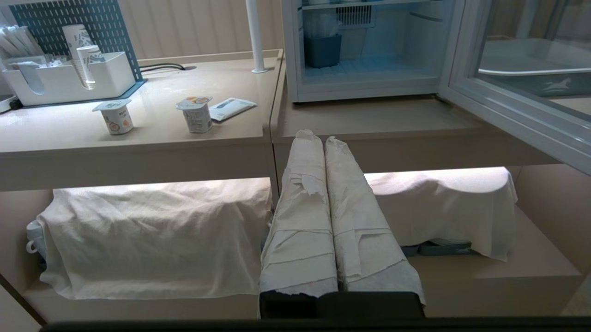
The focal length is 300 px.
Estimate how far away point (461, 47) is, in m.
0.591
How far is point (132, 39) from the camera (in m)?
1.151
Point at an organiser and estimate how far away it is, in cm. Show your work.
Location: (62, 90)
Endpoints: (67, 65), (73, 101)
Size in the image = sqrt((73 - 67)^2 + (101 - 65)^2) = 36 px
Real size: about 9.8 cm
Distance = focal length * real size / size in the image = 300 * 9.8 / 36 = 81.7 cm
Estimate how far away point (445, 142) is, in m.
0.603
